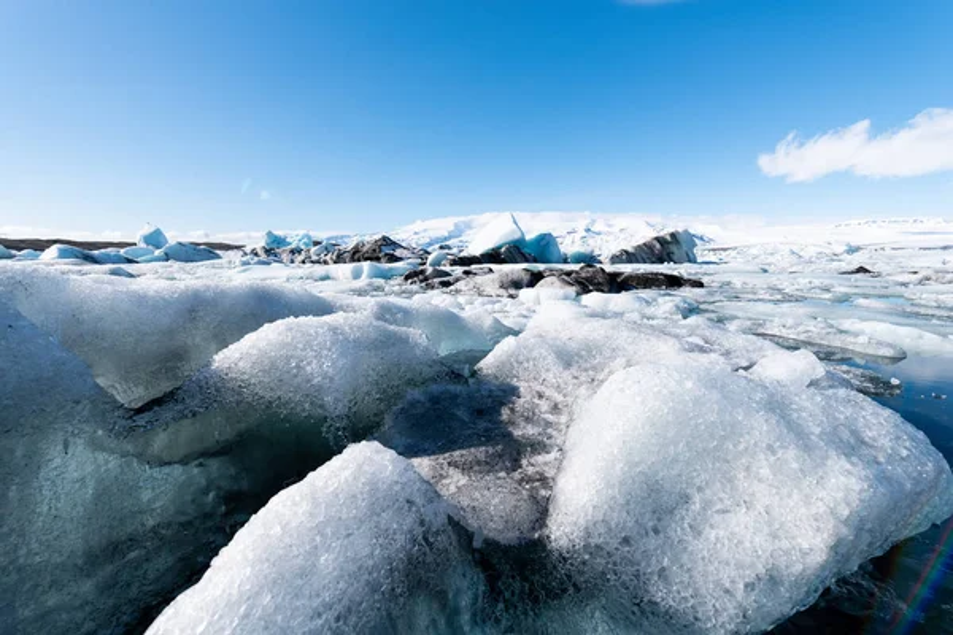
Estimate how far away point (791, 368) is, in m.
2.213
